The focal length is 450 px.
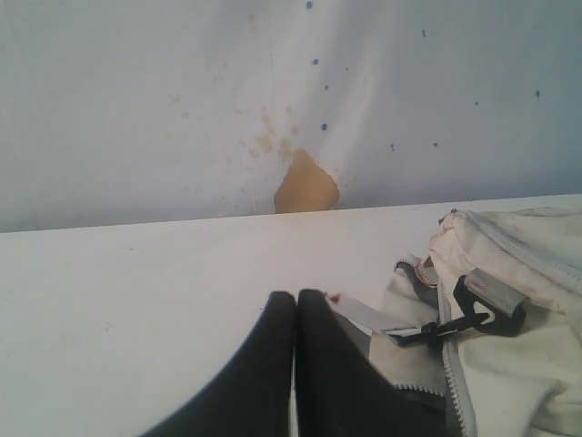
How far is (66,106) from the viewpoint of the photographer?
0.728 meters

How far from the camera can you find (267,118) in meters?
0.743

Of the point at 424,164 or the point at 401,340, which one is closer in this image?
the point at 401,340

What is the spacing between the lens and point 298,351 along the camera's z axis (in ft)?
0.320

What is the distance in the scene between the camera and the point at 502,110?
0.743m

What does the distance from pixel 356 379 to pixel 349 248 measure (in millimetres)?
559

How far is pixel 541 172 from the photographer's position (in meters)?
0.795

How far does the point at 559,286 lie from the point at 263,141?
1.818 feet

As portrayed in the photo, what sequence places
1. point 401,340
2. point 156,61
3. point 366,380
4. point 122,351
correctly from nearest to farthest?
1. point 366,380
2. point 401,340
3. point 122,351
4. point 156,61

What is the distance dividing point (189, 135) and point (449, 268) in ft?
1.700

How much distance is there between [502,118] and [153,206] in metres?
0.621

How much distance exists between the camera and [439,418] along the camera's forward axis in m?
0.306

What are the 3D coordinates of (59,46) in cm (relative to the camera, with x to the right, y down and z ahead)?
(-35.1, -23.0, 68.8)

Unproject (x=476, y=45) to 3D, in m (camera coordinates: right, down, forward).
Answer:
(0.288, -0.236, 0.699)

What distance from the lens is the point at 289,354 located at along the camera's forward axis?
85 mm

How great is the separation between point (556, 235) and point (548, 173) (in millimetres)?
500

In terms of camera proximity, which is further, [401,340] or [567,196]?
[567,196]

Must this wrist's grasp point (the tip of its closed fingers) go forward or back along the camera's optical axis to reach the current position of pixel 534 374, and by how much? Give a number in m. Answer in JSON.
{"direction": "forward", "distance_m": 0.146}

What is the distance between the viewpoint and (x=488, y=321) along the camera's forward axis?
0.303m

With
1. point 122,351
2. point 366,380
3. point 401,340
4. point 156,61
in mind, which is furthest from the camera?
point 156,61

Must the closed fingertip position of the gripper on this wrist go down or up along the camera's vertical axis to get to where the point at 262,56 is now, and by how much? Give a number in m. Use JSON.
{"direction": "up", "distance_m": 0.253}

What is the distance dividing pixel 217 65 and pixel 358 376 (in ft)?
2.246

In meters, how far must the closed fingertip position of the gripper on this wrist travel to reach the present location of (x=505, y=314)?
0.225

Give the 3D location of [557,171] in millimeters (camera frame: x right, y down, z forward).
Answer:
(471, -47, 795)

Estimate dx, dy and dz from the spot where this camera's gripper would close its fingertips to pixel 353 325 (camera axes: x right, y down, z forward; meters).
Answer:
(0.051, 0.075, 0.259)

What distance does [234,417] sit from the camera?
0.207ft

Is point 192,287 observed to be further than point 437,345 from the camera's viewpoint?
Yes
